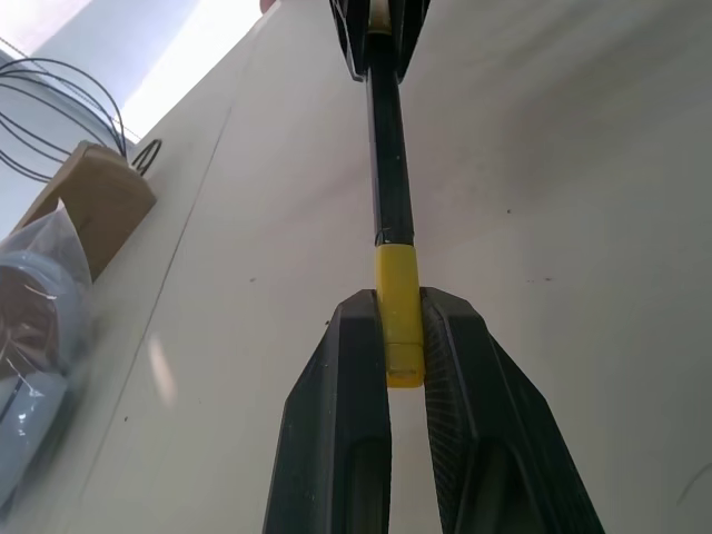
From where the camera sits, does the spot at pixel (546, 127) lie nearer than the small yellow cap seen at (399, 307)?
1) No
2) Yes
1
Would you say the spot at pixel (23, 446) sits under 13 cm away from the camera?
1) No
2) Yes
1
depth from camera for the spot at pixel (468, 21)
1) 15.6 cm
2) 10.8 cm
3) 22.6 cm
3
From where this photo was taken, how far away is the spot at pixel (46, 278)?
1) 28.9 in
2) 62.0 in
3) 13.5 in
3
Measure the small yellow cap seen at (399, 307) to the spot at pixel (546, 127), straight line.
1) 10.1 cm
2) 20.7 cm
1
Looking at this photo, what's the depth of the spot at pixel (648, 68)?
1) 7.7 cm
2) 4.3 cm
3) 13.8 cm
3
